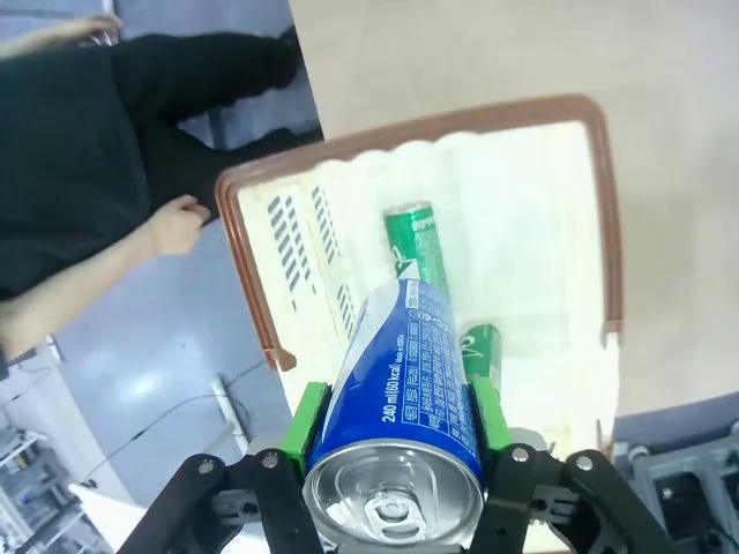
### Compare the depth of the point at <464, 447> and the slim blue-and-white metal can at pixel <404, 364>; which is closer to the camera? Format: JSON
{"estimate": "point at <464, 447>"}

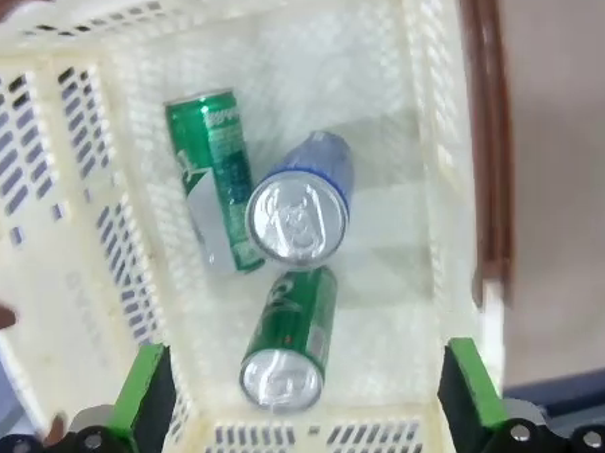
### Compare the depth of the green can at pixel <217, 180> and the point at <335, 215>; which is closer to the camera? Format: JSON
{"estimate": "point at <335, 215>"}

